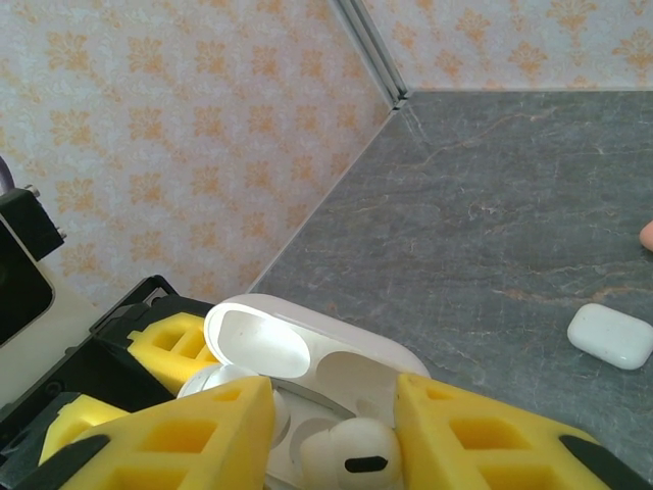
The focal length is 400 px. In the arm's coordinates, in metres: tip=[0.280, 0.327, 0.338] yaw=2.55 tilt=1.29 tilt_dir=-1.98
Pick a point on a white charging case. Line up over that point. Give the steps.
White charging case: pixel (280, 339)
Going straight down, the gripper lands at: (365, 414)
Gap right in the image: about -0.015 m
Gap up in the image: about 0.017 m
Image right, in the arm's axes = (cos(yaw), sin(yaw)) = (cos(2.55), sin(2.55)) = (-0.830, 0.558)
Image up, in the arm's axes = (-sin(yaw), cos(yaw)) = (-0.558, -0.830)
Move = gap right * image right + gap up * image up = -0.015 * (-0.830, 0.558) + 0.017 * (-0.558, -0.830) = (0.003, -0.022) m
Goal = tip + move = (0.280, 0.327) + (0.003, -0.022) = (0.283, 0.305) m
Length of the move = sqrt(0.003^2 + (-0.022)^2) = 0.022 m
Already lined up (within 0.02 m)? 0.022 >= 0.02, so no
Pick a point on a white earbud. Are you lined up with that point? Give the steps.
White earbud: pixel (357, 454)
Going straight down, the gripper lands at: (365, 414)
Gap right in the image: about 0.007 m
Gap up in the image: about -0.016 m
Image right, in the arm's axes = (cos(yaw), sin(yaw)) = (cos(2.55), sin(2.55)) = (-0.830, 0.558)
Image up, in the arm's axes = (-sin(yaw), cos(yaw)) = (-0.558, -0.830)
Move = gap right * image right + gap up * image up = 0.007 * (-0.830, 0.558) + (-0.016) * (-0.558, -0.830) = (0.003, 0.017) m
Goal = tip + move = (0.280, 0.327) + (0.003, 0.017) = (0.283, 0.344) m
Length of the move = sqrt(0.003^2 + 0.017^2) = 0.017 m
Lined up (within 0.02 m)? 0.017 < 0.02, so yes
